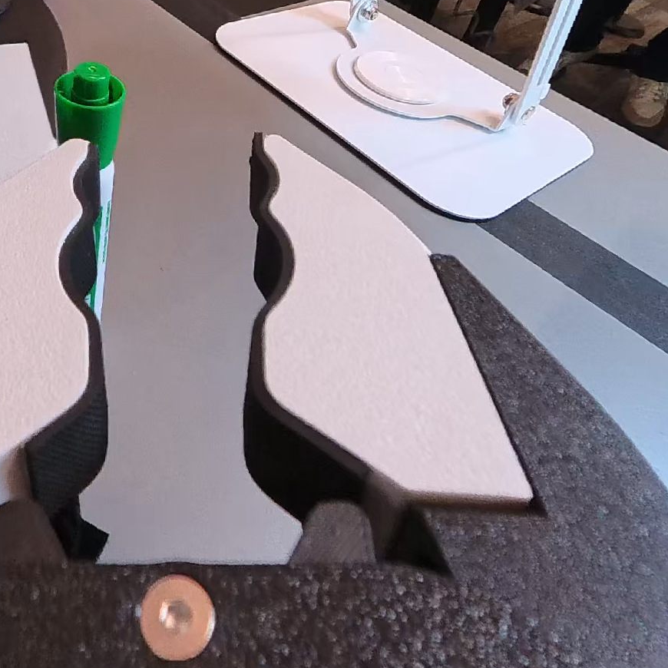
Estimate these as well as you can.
- What's the z-distance of the surface at (x=28, y=407) from the camera?
A) 12.9 cm
B) 6.8 cm
- B) 6.8 cm
- Which one's nearer, the surface at (x=431, y=174) or the surface at (x=210, y=401)?
A) the surface at (x=210, y=401)
B) the surface at (x=431, y=174)
- A) the surface at (x=210, y=401)
- In this picture, how far from the camera is the surface at (x=19, y=447)?
A) 19.3 cm
B) 3.8 cm
C) 11.2 cm
D) 6.5 cm
- D) 6.5 cm
- Based on this photo, what's the distance between the surface at (x=458, y=381) and the surface at (x=167, y=415)?
A) 40.5 cm
B) 25.7 cm
C) 63.7 cm
D) 16.3 cm
- D) 16.3 cm
- How far off is the surface at (x=167, y=415) from whoever took this picture?
A) 5.1 cm
B) 22.7 cm
C) 8.4 cm
D) 13.8 cm
- B) 22.7 cm
- Compute the depth of the surface at (x=458, y=381) in camera coordinates.
A) 4.4 cm
B) 30.2 cm
C) 8.3 cm
D) 15.9 cm
- C) 8.3 cm
